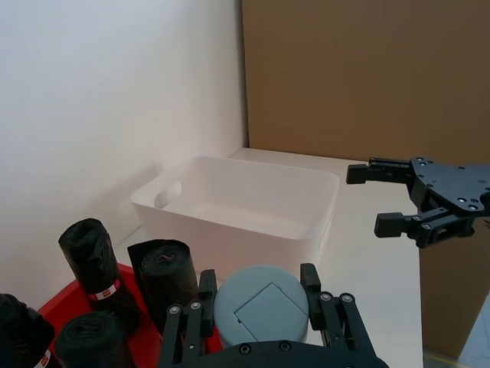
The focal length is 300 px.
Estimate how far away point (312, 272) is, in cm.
17.1
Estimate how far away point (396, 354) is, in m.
0.341
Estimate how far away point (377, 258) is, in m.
0.481
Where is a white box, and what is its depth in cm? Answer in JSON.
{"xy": [242, 214], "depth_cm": 60.9}
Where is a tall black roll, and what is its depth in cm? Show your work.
Location: (162, 262)
Opposite edges: (141, 290), (195, 276)
Apparent span = √((195 - 141)² + (290 - 276)²) = 56 px
Actual span ≈ 4.9 cm
Distance from the camera = focal length · actual span / apparent span = 300 · 4.9 / 56 = 26.2 cm
